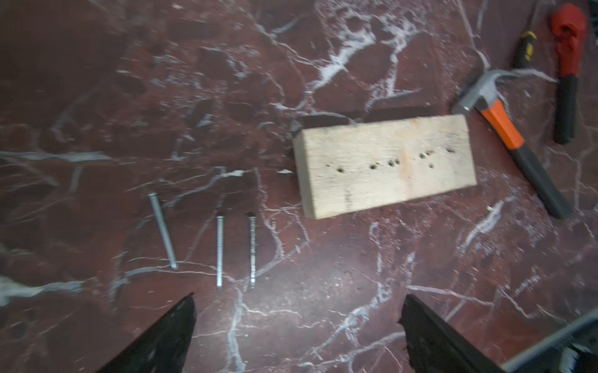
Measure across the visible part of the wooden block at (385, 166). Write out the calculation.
Real size ≈ 7.9 cm
Edges: (378, 122), (391, 203)
Apparent size = √((391 - 378)² + (203 - 122)²) = 82 px
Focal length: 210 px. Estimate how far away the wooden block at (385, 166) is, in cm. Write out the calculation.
Depth = focal length · real size / apparent size = 210 · 7.9 / 82 = 20.2 cm
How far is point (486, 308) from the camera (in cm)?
28.6
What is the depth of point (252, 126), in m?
0.222
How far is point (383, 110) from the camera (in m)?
0.265
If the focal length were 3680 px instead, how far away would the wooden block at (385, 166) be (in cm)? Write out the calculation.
Depth = focal length · real size / apparent size = 3680 · 7.9 / 82 = 354.5 cm
